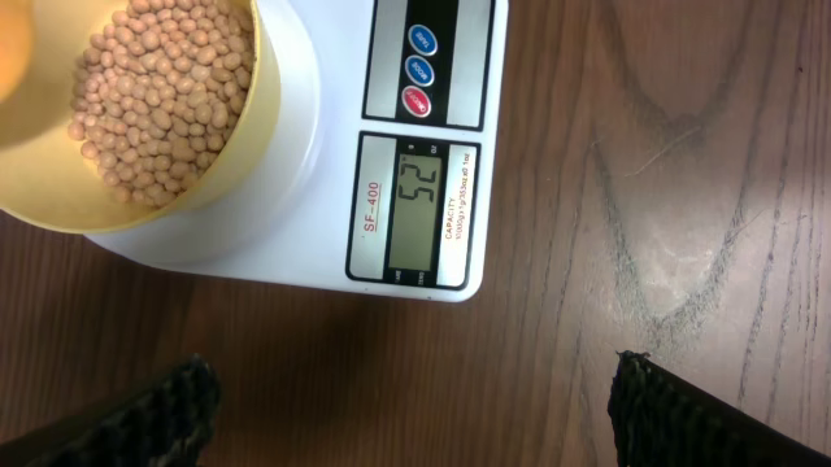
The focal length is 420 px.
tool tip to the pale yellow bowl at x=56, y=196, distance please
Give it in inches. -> 6.1
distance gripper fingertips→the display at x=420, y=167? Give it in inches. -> 4.7
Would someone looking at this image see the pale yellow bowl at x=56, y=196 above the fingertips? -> yes
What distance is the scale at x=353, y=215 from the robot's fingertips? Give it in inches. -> 4.4
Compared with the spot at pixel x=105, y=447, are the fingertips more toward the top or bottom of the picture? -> top
